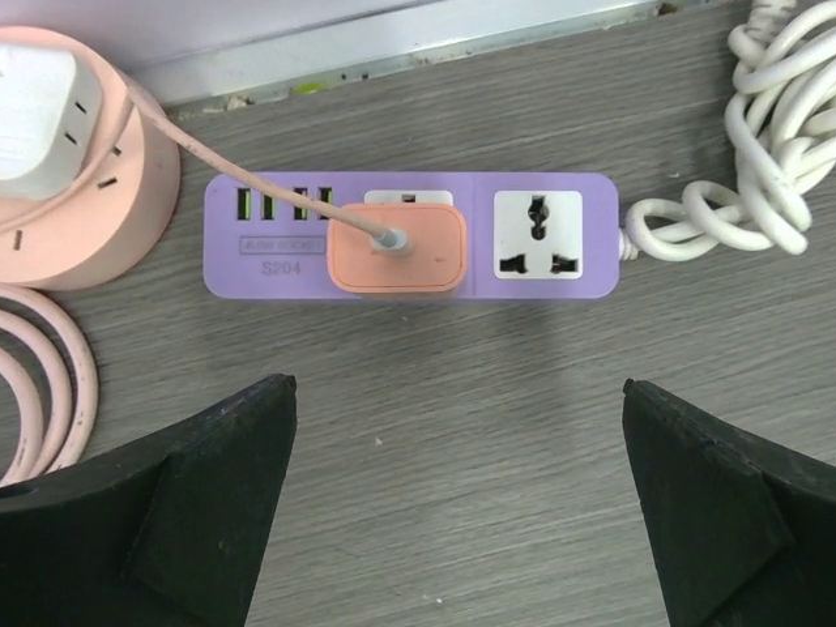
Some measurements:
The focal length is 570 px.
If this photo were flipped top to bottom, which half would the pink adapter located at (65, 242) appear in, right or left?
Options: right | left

left

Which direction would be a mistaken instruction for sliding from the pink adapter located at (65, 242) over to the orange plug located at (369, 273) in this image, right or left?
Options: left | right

left

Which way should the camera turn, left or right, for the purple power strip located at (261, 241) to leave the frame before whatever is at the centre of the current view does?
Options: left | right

right

